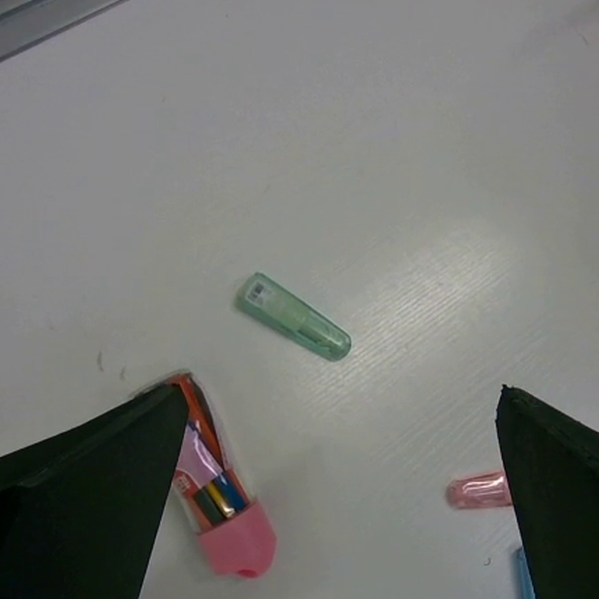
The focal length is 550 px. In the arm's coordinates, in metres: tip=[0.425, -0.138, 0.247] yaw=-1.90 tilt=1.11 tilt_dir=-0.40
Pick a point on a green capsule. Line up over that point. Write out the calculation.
Green capsule: at (296, 316)
Where the gripper would land: (301, 438)
Error right in the image ≈ -0.005 m
Error up in the image ≈ 0.081 m
Image right, in the arm's axes = (cos(yaw), sin(yaw)) = (cos(-1.90), sin(-1.90)) = (-0.323, -0.946)
Image up, in the arm's axes = (-sin(yaw), cos(yaw)) = (0.946, -0.323)
Move = error right × image right + error up × image up = -0.005 × (-0.323, -0.946) + 0.081 × (0.946, -0.323) = (0.078, -0.021) m
New position = tip + move = (0.425, -0.138) + (0.078, -0.021) = (0.503, -0.159) m
Distance to move = √(0.078² + (-0.021)²) = 0.081 m
Lined up already (within 0.02 m)? 0.081 ≥ 0.02, so no
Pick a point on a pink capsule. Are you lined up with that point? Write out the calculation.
Pink capsule: at (478, 489)
Where the gripper would land: (301, 438)
Error right in the image ≈ 0.124 m
Error up in the image ≈ -0.036 m
Image right, in the arm's axes = (cos(yaw), sin(yaw)) = (cos(-1.90), sin(-1.90)) = (-0.323, -0.946)
Image up, in the arm's axes = (-sin(yaw), cos(yaw)) = (0.946, -0.323)
Move = error right × image right + error up × image up = 0.124 × (-0.323, -0.946) + (-0.036) × (0.946, -0.323) = (-0.074, -0.106) m
New position = tip + move = (0.425, -0.138) + (-0.074, -0.106) = (0.351, -0.244) m
Distance to move = √((-0.074)² + (-0.106)²) = 0.129 m
Lined up (within 0.02 m)? 0.129 ≥ 0.02, so no
